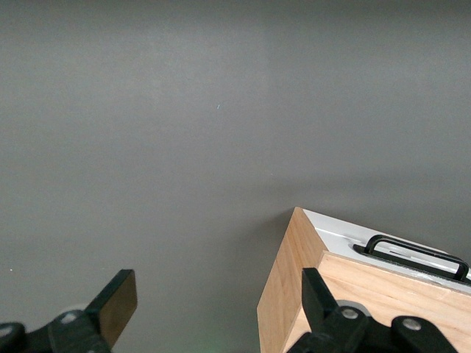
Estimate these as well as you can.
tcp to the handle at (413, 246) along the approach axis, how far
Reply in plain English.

The axial distance from the jaws to the handle at (413, 246) is 10.8 in.

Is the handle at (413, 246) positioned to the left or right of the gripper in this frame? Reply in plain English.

With respect to the fingers, the handle at (413, 246) is located on the right.

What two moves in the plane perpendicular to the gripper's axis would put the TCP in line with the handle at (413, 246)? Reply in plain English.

Aligning the claw with the handle at (413, 246) in gripper coordinates takes 11.2 in right and 2.6 in down.

